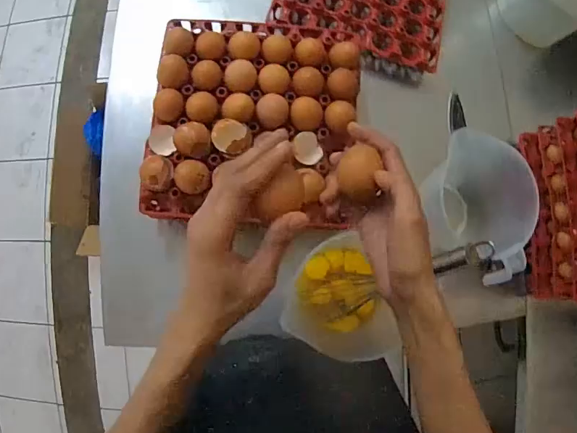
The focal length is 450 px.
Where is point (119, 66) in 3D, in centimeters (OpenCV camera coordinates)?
(-27.2, -23.2, 64.6)

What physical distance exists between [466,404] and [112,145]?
0.58 m

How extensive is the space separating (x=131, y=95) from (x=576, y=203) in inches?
27.33

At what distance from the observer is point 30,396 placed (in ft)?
4.32

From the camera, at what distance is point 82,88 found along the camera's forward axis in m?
1.36

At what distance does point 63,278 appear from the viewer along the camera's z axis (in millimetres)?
1348

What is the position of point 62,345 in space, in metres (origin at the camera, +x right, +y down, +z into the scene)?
(-0.778, 0.452, 1.354)

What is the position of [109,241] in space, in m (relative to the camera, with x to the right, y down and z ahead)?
(-0.267, 0.040, 0.630)

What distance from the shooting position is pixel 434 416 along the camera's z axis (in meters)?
0.37

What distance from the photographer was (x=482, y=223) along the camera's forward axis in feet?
2.15

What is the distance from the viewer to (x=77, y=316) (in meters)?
1.32

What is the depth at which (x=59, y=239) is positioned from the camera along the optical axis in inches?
52.82

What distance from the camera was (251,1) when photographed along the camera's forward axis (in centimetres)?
67.6

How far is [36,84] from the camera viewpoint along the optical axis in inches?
55.28
